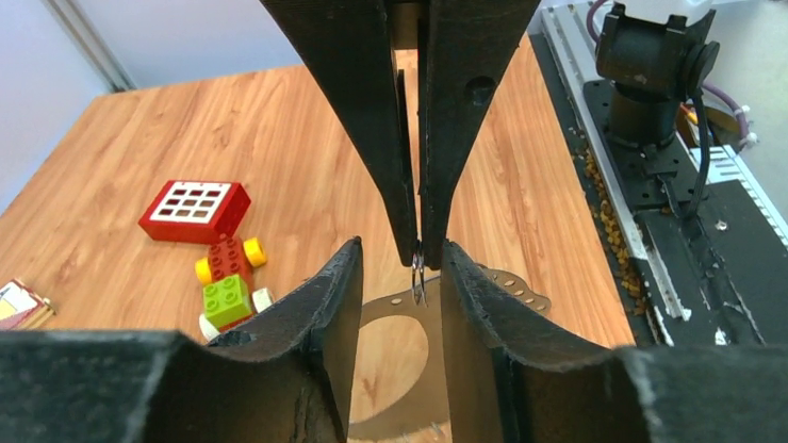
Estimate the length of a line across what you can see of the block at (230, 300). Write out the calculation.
Real size: about 3.7 cm
Endpoints: (205, 313), (248, 291)
Apparent size = sqrt((248 - 205)^2 + (313 - 291)^2) = 48 px
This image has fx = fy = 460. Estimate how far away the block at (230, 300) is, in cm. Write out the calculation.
Depth = focal length * real size / apparent size = 460 * 3.7 / 48 = 35.5 cm
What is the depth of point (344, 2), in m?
0.081
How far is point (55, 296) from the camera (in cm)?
47.4
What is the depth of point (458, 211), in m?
0.461
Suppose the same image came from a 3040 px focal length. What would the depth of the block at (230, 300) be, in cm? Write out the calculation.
Depth = focal length * real size / apparent size = 3040 * 3.7 / 48 = 234.3 cm
